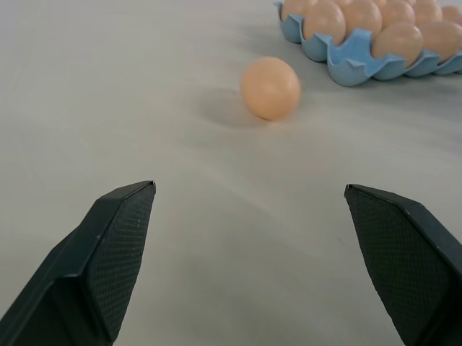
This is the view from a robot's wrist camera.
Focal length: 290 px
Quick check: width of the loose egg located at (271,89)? 41 millimeters.
